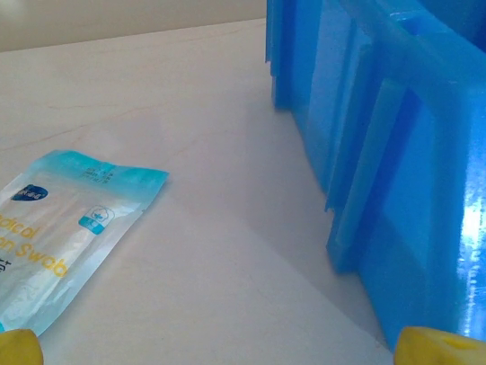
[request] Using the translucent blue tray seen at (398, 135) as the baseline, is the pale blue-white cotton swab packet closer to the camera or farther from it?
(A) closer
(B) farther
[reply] (B) farther
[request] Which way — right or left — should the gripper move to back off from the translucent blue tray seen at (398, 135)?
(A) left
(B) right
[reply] (A) left
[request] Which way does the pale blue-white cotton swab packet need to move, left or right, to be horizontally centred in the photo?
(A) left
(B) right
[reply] (B) right
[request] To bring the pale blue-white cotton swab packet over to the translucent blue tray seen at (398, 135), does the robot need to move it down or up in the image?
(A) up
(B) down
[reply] (A) up
